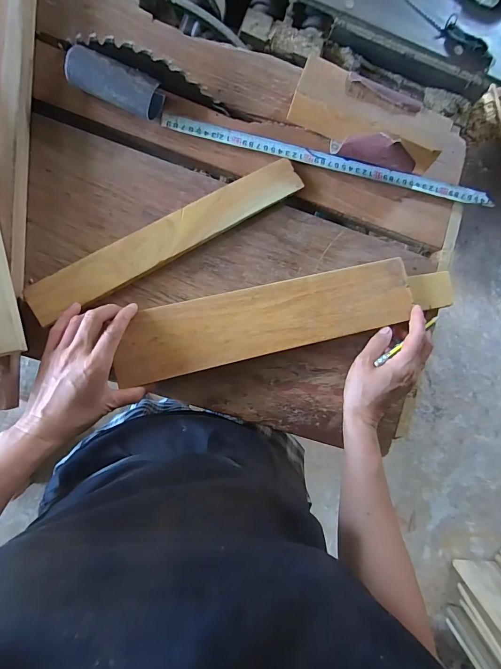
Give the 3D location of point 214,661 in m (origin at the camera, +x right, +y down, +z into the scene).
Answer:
(-0.014, 0.125, 0.138)

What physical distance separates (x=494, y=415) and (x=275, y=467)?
4.469 ft

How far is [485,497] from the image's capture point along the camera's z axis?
1356 millimetres

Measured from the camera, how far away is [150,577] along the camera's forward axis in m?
0.164

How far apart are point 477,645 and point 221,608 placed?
1558 mm

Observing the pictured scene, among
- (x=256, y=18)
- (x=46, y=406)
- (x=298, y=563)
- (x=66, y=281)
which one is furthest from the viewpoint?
(x=256, y=18)

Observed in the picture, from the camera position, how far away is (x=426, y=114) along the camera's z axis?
1.490ft

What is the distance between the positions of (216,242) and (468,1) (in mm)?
626

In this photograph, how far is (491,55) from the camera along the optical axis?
0.603m

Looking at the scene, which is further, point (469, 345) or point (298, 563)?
point (469, 345)

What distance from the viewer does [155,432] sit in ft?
1.247

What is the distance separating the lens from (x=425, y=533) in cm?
132.3

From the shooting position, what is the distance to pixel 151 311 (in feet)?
1.360

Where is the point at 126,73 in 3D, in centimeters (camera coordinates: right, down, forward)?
(-14.8, -31.1, 43.1)

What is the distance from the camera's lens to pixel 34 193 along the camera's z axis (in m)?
0.438

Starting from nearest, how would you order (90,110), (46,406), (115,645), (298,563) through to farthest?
(115,645) < (298,563) < (46,406) < (90,110)

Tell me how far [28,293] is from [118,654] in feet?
1.236

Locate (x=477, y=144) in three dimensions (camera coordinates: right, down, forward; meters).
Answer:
(0.932, -0.780, 1.483)

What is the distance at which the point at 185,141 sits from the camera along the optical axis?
0.469 m

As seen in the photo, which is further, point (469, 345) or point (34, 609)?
point (469, 345)

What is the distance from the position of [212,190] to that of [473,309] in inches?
52.81

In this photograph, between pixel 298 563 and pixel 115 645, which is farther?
pixel 298 563

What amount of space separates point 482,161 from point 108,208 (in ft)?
5.319
